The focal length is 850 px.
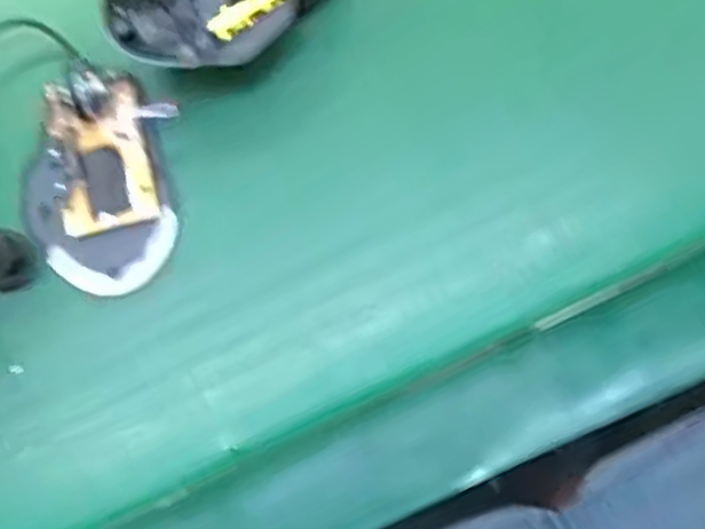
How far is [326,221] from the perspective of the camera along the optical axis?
411 millimetres

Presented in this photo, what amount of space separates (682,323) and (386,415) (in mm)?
136

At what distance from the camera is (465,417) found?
15.06 inches

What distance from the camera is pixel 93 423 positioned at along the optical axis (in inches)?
15.37

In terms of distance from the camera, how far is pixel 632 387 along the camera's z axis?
385 millimetres

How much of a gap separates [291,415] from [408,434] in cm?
5.4

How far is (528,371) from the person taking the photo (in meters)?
0.386

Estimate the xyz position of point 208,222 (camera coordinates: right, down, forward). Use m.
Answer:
(-0.069, -0.020, 0.404)

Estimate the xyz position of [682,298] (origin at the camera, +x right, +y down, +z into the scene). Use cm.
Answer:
(14.5, 1.6, 39.7)

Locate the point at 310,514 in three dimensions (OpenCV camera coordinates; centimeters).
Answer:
(-1.9, 11.5, 38.3)

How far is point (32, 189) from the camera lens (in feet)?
1.344

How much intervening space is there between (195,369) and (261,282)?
52 millimetres

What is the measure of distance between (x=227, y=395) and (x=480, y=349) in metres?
0.117

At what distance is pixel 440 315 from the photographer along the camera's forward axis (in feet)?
1.296

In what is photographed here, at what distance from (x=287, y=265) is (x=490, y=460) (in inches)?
5.03

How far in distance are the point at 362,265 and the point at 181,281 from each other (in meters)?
0.086

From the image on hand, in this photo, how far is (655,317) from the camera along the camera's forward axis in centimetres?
39.5

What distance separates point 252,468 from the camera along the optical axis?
385 millimetres
